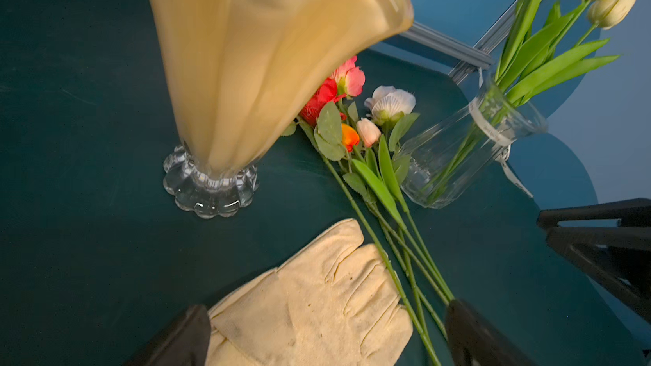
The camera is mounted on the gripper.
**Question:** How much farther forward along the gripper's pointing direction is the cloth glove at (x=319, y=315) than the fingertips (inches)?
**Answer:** approximately 3.6 inches

